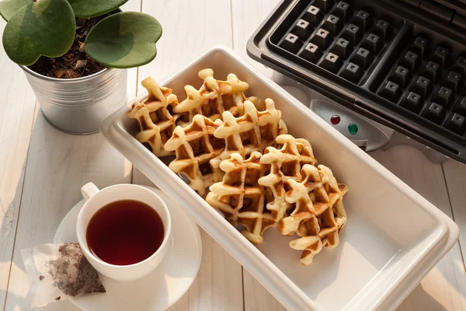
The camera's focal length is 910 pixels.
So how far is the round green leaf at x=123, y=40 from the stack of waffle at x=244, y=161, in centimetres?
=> 15.0 cm
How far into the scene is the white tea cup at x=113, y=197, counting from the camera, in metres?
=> 0.810 m
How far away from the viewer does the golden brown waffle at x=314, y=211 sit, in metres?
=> 0.795 m
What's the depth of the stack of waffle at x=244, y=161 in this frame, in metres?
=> 0.804 m
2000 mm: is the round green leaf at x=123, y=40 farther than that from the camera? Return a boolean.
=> False
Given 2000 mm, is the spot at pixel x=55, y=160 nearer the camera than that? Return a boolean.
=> True
